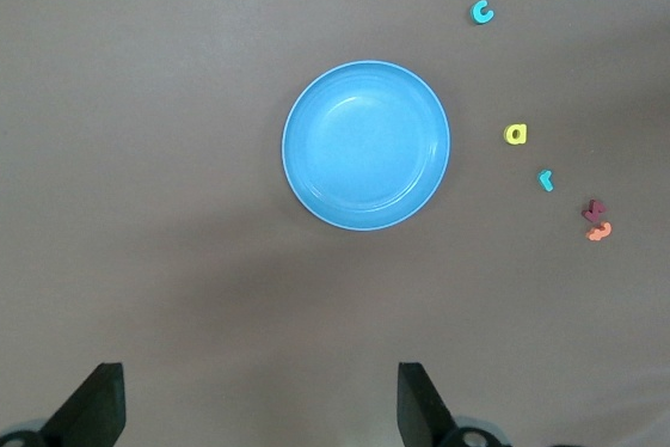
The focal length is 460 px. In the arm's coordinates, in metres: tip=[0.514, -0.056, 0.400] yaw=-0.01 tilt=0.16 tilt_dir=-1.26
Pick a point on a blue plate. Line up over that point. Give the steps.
Blue plate: pixel (366, 138)
Going straight down, the gripper lands at: (265, 170)
Offset right in the image ~ 0.120 m
Offset up in the image ~ 0.036 m
Image right, in the arm's axes = (cos(yaw), sin(yaw)) = (cos(-0.01), sin(-0.01)) = (1.000, -0.010)
Image up, in the arm's axes = (-sin(yaw), cos(yaw)) = (0.010, 1.000)
Move = offset right * image right + offset up * image up = 0.120 * (1.000, -0.010) + 0.036 * (0.010, 1.000) = (0.120, 0.035) m
New position = tip + move = (0.514, -0.056) + (0.120, 0.035) = (0.634, -0.021) m
Length of the move = sqrt(0.120**2 + 0.035**2) = 0.125 m
Already lined up (within 0.02 m)? 0.125 >= 0.02, so no
